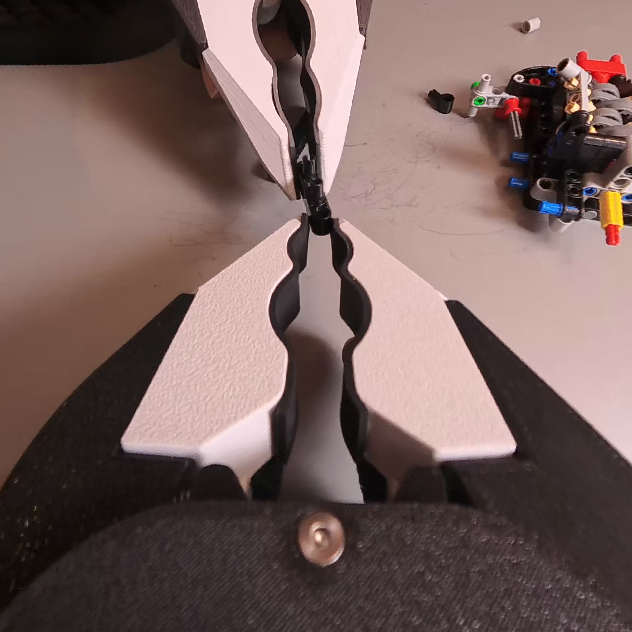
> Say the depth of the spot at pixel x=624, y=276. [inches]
It's 6.8in away.
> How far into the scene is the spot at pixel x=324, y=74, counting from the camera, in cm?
14.3cm.
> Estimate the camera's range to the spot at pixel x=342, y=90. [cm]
I'd say 14.6cm.
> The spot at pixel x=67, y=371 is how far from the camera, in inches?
About 6.8in.
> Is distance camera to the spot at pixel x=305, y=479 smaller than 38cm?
Yep
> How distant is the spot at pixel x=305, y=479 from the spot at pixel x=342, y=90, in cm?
I get 14.7cm.
